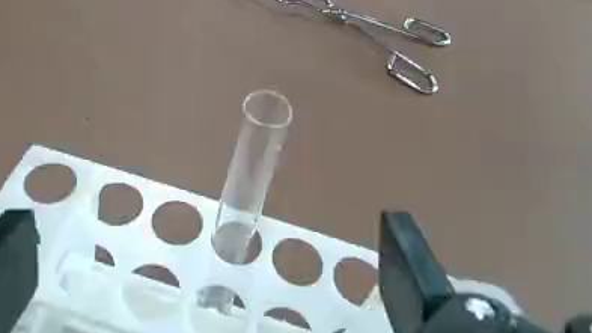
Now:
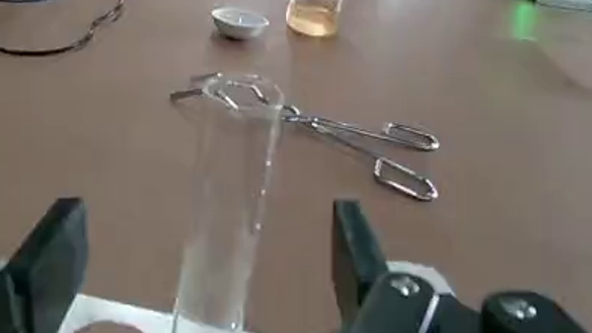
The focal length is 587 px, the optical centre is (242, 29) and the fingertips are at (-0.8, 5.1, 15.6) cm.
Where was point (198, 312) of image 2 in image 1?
[235, 204]
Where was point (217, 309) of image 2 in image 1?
[246, 202]
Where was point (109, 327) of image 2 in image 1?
[178, 206]
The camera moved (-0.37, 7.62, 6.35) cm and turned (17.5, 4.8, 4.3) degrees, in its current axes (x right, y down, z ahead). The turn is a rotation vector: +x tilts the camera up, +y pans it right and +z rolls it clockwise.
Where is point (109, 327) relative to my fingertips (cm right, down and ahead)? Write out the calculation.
Same point in image 1: (178, 206)
Lens distortion: small
Without the rotation = (178, 206) rotated by (-17.5, -4.8, -4.3) degrees = (136, 441)
Parallax in y = 441 - 327 = 114 px
Pixels from centre = 441 - 29 = 412 px
Depth = (focal length * move down - pixels from centre * move ahead) / parallax = (587 * 7.62 - 412 * 6.35) / 114 = (4472.94 - 2616.2) / 114 = 1856.74 / 114 = 16.3 cm
Right of the camera = (x - centre x) * depth / focal length = (109 - 242) * 16.3 / 587 = -3.7 cm
Down from the camera = (y - centre y) * depth / focal length = (327 - 29) * 16.3 / 587 = 8.3 cm
From the fingertips = (right, down, depth) - fingertips = (-3.7, 8.3, 16.3) - (-0.8, 5.1, 15.6) = (-2.9, 3.2, 0.7) cm
Is that point where the fingertips would close? no
